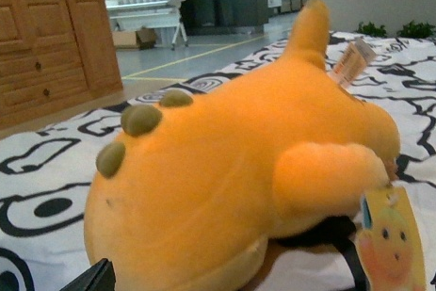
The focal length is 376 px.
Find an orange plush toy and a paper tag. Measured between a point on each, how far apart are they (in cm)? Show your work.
Orange plush toy: pixel (223, 176), depth ≈ 20.7 cm
Paper tag: pixel (391, 253), depth ≈ 21.2 cm
Gap in the image plane ≈ 10.4 cm
Depth gap = 21.2 - 20.7 = 0.5 cm
Distance = sqrt(gap in the image plane^2 + depth gap^2) = sqrt(10.4^2 + 0.5^2) = 10.4 cm
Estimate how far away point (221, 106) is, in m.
0.228
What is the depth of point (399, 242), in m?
0.218
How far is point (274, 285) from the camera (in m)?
0.248
